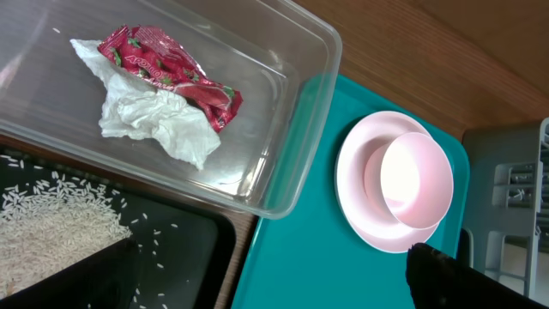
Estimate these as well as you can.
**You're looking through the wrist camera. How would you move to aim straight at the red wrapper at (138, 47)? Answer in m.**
0.124 m to the left and 0.050 m up.

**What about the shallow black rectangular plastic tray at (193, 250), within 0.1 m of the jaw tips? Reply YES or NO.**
NO.

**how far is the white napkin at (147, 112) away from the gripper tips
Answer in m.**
0.212 m.

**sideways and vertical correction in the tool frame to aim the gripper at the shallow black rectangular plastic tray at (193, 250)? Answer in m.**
0.085 m to the left and 0.145 m down.

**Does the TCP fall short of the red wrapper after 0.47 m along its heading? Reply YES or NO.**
NO.

